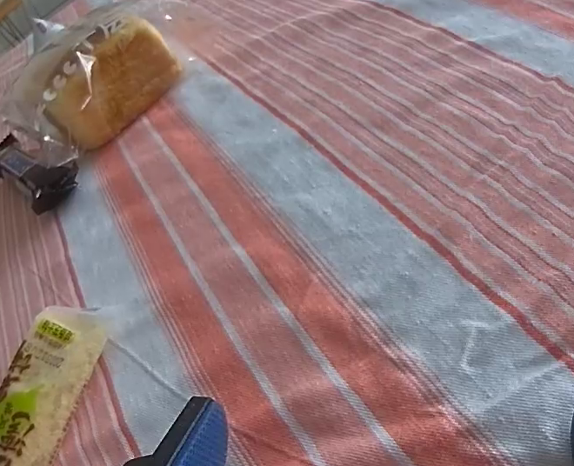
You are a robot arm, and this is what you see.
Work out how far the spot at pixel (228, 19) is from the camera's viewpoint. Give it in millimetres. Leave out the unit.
318
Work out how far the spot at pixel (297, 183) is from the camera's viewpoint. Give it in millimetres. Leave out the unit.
194
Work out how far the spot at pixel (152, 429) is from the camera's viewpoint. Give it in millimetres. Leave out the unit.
153
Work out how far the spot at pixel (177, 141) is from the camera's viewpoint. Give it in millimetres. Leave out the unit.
246
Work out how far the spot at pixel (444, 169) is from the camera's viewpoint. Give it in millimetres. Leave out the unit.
171
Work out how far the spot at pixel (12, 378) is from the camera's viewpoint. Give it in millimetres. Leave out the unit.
167
